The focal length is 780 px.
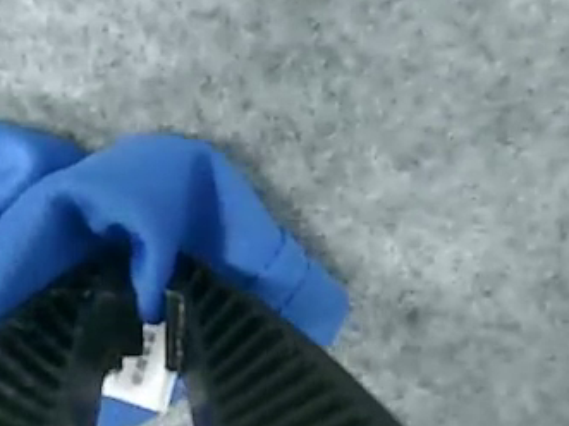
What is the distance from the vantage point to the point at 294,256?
12.2 cm

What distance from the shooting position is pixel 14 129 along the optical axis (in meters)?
0.112

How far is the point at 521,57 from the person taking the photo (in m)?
0.117

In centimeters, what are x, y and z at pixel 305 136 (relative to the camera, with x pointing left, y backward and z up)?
(-0.3, -11.9, 1.2)

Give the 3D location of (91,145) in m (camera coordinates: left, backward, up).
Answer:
(0.029, -0.117, 0.010)

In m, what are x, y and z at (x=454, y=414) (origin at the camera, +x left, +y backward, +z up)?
(-0.029, -0.140, -0.034)

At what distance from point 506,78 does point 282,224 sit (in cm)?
3.9

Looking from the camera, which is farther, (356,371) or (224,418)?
(356,371)

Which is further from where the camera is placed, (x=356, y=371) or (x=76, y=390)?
(x=356, y=371)

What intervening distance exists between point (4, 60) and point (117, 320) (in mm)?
42

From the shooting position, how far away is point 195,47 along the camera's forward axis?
0.368 feet

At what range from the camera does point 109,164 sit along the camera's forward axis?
0.359 feet

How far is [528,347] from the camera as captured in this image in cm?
13.6

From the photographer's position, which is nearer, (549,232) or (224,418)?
(224,418)

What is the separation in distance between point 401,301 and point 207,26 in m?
0.054

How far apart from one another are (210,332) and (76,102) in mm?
39

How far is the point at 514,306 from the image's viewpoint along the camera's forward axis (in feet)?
0.434

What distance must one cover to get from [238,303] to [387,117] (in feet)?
0.117

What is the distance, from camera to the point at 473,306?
0.432ft

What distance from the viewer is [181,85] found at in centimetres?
11.4

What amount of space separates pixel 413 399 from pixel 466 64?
5.8 centimetres
